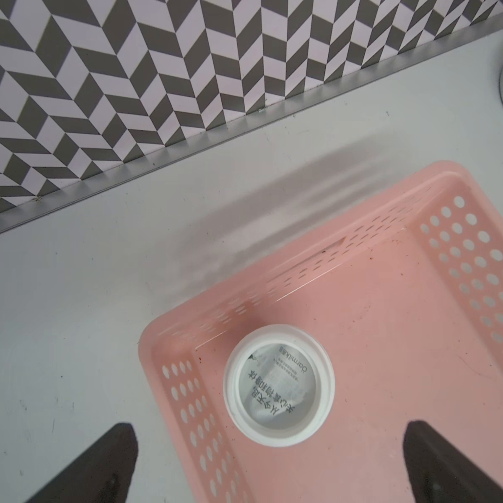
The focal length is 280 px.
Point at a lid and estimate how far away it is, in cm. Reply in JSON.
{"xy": [277, 390], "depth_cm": 18.2}
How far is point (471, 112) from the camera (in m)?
0.315
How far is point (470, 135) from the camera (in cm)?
30.8
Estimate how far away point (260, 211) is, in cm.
29.7
